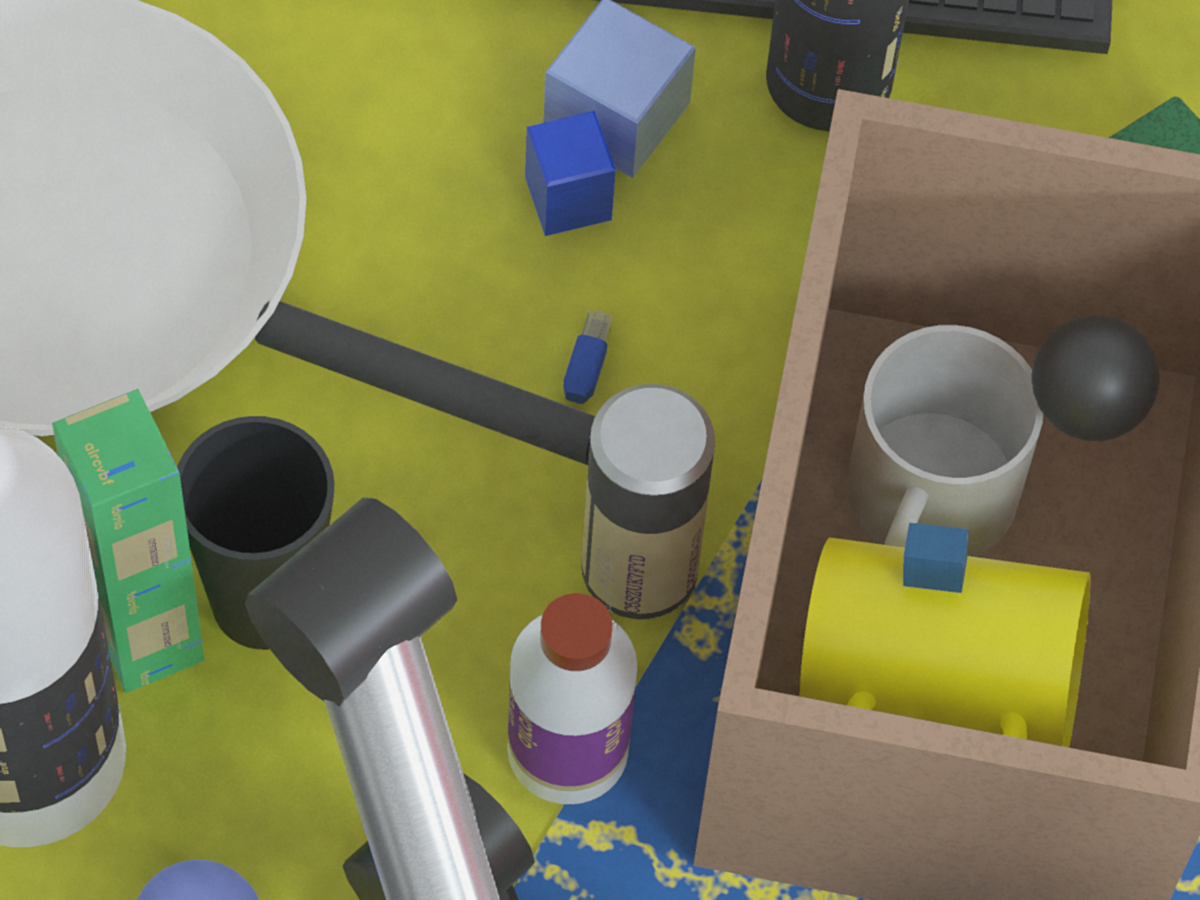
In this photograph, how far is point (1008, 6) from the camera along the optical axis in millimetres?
1885

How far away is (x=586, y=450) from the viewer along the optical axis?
1704 mm

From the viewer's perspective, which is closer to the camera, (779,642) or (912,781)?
(912,781)

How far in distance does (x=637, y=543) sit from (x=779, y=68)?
11.38 inches

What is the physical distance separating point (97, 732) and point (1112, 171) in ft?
1.632

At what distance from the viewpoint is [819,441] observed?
5.858 feet

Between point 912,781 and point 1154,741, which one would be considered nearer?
point 912,781

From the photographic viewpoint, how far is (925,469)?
69.93 inches

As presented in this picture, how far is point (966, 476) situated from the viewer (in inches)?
69.90

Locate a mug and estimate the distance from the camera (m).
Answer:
(945,430), 1.786 m

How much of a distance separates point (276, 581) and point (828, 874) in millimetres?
360

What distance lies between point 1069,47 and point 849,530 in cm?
29.0

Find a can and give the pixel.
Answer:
(646, 500)

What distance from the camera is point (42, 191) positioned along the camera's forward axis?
183.3 cm

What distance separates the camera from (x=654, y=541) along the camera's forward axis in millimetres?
1668

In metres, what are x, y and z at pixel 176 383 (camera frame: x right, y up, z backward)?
(-0.196, 0.031, -1.785)

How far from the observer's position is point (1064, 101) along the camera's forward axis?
1.881 meters

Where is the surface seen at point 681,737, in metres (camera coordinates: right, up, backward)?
(0.036, -0.128, -1.718)

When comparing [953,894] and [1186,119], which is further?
[1186,119]
